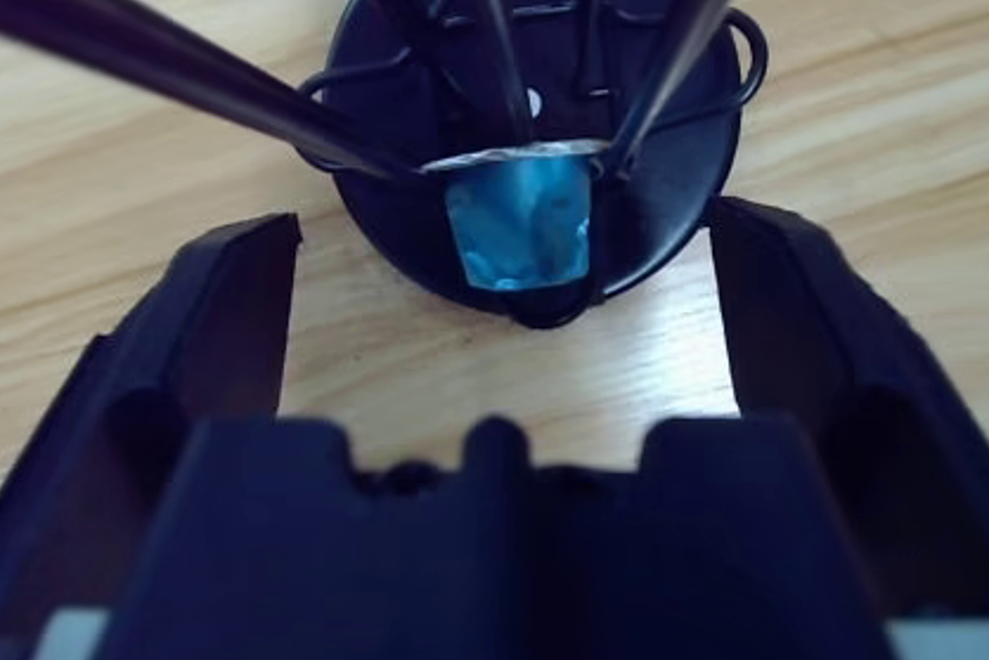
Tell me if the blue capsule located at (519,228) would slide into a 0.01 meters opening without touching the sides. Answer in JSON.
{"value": false}

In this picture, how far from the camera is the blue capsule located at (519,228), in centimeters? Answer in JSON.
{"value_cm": 12.3}

